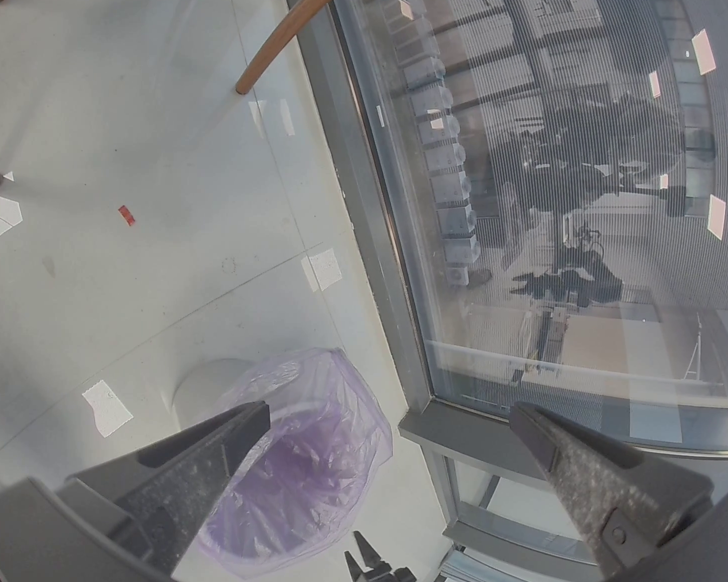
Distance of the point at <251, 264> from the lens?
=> It's roughly 448 mm from the lens.
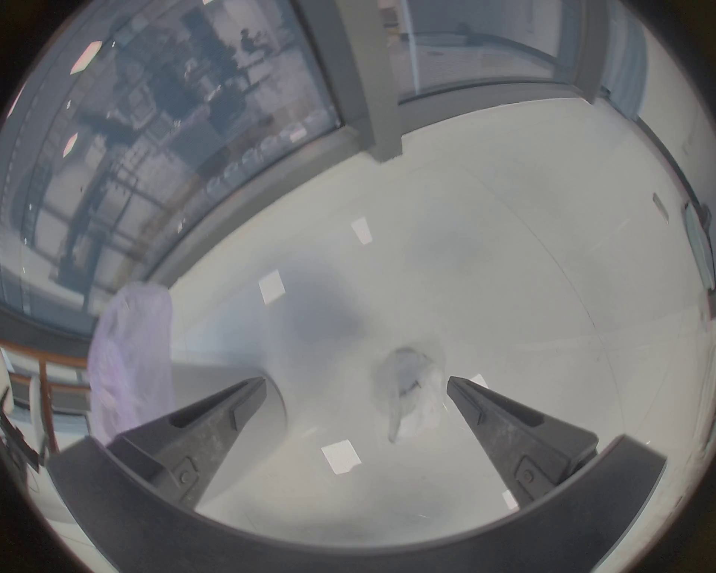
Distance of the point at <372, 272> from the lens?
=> It's roughly 333 mm from the lens.
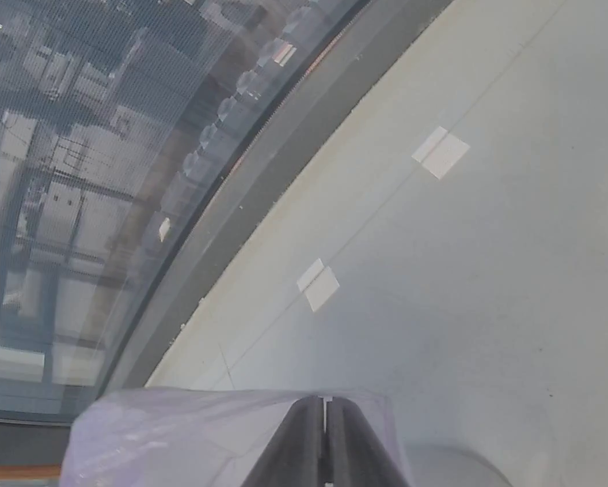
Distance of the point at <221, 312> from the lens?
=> It's roughly 498 mm from the lens.
